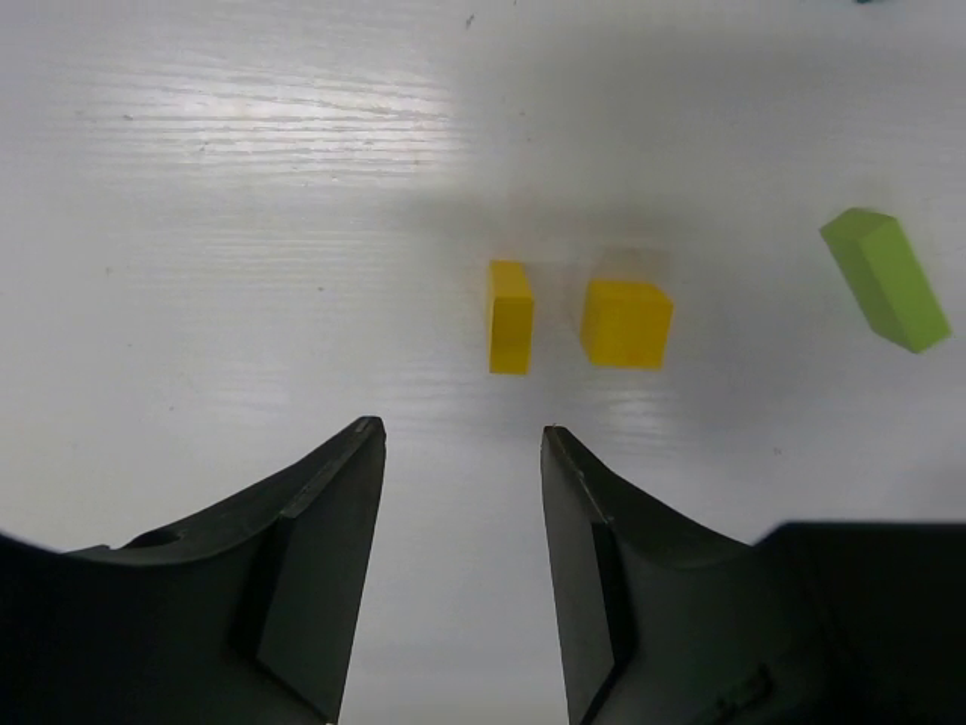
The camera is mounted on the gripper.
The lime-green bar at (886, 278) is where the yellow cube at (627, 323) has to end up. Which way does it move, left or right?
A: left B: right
B
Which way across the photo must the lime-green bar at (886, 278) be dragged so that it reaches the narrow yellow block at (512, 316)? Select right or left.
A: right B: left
B
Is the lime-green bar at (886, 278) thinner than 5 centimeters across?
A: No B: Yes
B
